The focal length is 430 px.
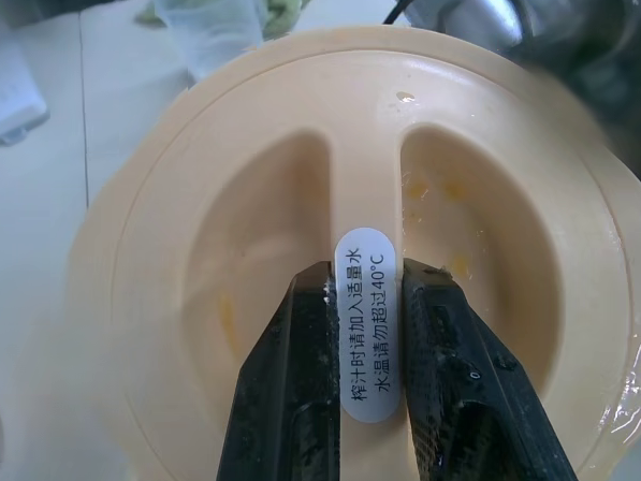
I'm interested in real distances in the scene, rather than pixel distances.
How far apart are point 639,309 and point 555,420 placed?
0.108 feet

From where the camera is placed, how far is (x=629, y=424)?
0.091m

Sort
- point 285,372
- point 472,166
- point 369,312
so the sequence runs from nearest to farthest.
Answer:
1. point 285,372
2. point 369,312
3. point 472,166

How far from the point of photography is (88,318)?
99mm

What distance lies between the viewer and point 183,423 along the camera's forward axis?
0.096 meters

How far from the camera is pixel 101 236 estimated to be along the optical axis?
10.6 centimetres

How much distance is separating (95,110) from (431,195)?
0.464 m

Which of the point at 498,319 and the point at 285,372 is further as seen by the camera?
the point at 498,319

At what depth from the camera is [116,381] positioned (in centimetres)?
9.4

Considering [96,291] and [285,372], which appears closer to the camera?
[285,372]

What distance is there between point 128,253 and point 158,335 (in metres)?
0.021

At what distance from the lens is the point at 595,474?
0.088m

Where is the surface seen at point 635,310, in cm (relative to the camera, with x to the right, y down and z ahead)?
(7.3, 1.6, 9.6)

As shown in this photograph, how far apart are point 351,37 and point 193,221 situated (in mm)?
64

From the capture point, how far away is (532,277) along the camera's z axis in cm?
10.5

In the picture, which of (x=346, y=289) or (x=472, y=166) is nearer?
(x=346, y=289)

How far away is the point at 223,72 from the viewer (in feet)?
0.368

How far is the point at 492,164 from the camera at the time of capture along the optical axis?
10.7 cm

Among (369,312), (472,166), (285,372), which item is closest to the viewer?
(285,372)

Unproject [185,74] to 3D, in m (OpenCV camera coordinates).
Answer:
(-0.152, -0.186, 0.473)

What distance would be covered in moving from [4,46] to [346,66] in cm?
57.4

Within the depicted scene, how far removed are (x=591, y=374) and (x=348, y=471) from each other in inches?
2.29

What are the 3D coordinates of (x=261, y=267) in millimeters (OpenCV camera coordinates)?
(-16, 8, 118)
